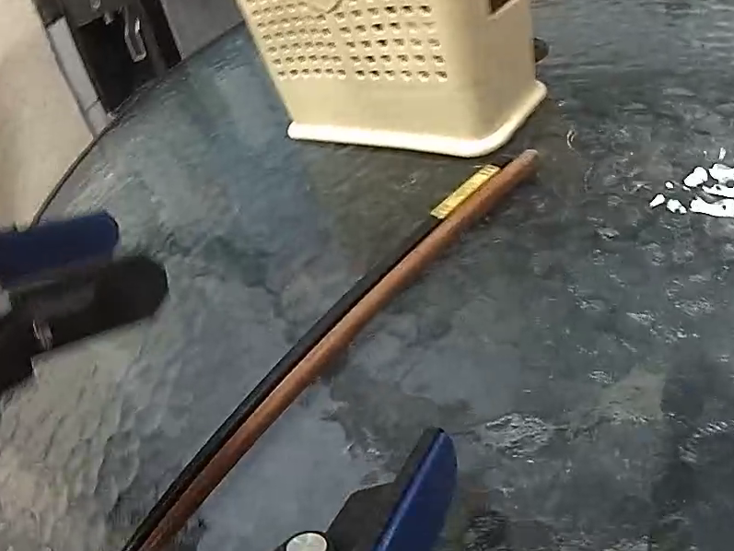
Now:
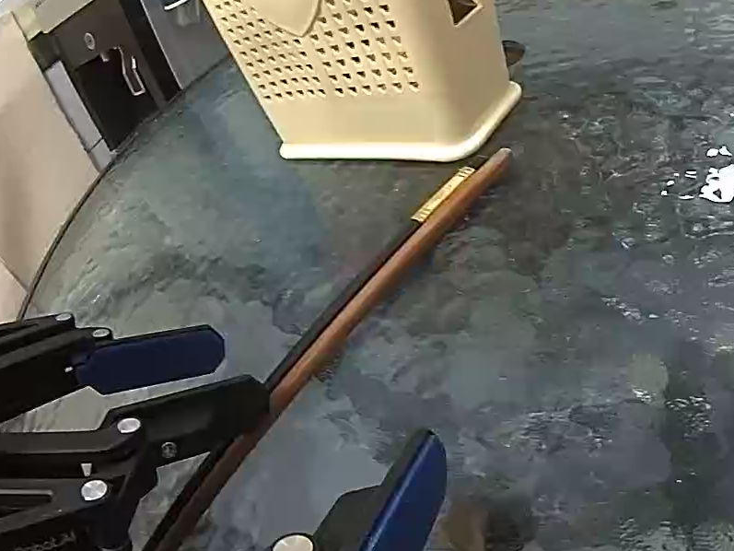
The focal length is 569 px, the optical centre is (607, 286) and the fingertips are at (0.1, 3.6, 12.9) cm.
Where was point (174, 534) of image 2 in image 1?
[163, 531]
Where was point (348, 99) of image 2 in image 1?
[369, 82]
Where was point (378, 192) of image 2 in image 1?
[394, 182]
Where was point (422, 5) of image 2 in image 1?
out of view
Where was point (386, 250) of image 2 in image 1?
[403, 244]
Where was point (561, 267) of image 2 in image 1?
[583, 277]
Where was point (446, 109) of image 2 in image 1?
[472, 102]
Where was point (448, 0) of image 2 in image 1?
out of view
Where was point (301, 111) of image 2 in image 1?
[316, 91]
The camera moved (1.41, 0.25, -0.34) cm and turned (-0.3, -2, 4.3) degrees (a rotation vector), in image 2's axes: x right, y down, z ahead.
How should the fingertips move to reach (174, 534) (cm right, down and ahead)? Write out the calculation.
In image 1: (163, 531)
Lens distortion: too large to triangulate
Depth ~ 13.1 cm
Right of the camera ~ -14.1 cm
Down from the camera ~ 8.1 cm
From the fingertips = (right, down, depth) - fingertips = (-14.1, 8.1, 13.1) - (0.1, 3.6, 12.9) = (-14.2, 4.5, 0.2) cm
If I closed now, would that point be between the fingertips? no
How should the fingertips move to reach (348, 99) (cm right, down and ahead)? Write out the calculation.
In image 1: (369, 82)
Lens distortion: too large to triangulate
Depth ~ 22.9 cm
Right of the camera ~ -11.8 cm
Down from the camera ~ -8.5 cm
From the fingertips = (right, down, depth) - fingertips = (-11.8, -8.5, 22.9) - (0.1, 3.6, 12.9) = (-11.9, -12.1, 10.0) cm
If I closed now, would that point be between the fingertips? no
